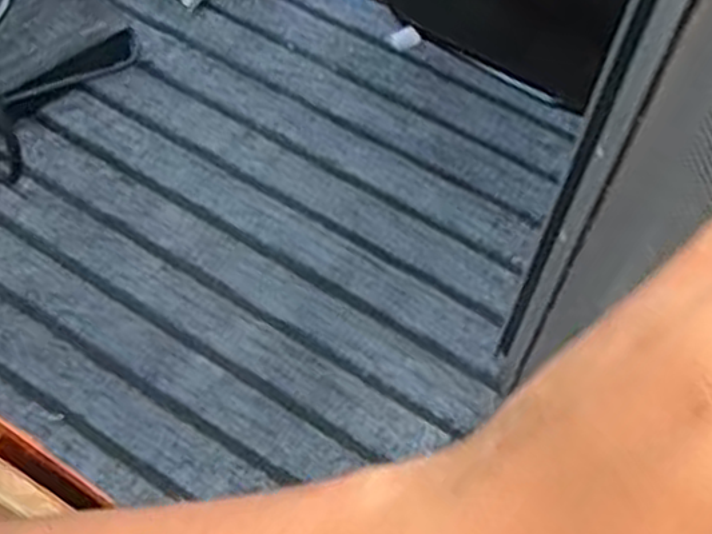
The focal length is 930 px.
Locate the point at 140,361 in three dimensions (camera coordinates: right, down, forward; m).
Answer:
(-0.116, 0.051, 0.483)

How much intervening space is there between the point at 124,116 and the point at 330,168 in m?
0.13

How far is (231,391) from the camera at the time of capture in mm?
482

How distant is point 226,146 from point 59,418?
0.20m

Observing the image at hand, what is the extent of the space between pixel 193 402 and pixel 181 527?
249 mm

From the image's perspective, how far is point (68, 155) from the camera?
0.56 metres

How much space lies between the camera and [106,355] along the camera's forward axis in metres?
0.48

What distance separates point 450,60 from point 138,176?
0.714 ft

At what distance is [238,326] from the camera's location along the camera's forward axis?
50.0cm

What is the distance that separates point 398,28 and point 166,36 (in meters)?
0.15

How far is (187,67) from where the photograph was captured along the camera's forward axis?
60.5 cm

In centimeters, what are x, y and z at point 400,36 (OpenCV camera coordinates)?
(2.6, -14.9, 62.8)

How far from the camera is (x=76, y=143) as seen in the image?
0.57 m

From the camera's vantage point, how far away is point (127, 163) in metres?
0.56

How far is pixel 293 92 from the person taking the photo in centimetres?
60.6

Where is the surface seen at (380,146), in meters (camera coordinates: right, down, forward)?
(0.013, -0.073, 0.588)

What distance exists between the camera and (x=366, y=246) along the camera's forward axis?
0.54 m
